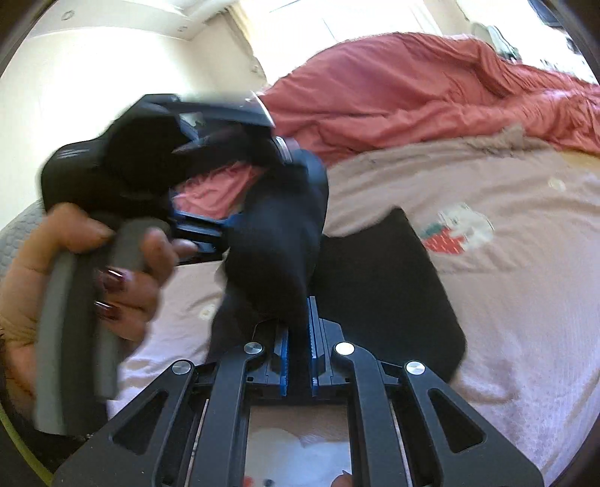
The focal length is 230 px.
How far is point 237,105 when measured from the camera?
0.344 feet

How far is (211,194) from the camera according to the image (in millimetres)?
671

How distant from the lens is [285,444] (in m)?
0.123

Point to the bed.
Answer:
(525, 299)

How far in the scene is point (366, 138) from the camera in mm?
490

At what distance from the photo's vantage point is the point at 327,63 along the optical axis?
1.524 ft

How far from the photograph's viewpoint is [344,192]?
0.447 metres

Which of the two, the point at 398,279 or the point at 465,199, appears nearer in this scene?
the point at 398,279

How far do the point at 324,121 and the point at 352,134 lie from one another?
0.084 meters

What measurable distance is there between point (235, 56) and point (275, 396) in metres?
3.178

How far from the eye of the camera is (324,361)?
7.4 cm

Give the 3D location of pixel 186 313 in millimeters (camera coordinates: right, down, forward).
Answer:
(-191, 115, 352)

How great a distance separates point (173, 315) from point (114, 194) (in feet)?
1.142

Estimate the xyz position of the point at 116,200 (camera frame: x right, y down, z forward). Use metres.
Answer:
(-0.090, -0.023, 0.087)

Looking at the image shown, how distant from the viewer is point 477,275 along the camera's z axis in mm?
166

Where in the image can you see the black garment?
(278, 240)

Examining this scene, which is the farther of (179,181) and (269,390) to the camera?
(179,181)

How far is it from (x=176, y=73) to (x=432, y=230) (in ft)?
9.883

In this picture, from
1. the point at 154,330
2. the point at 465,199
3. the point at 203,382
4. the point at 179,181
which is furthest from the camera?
the point at 154,330
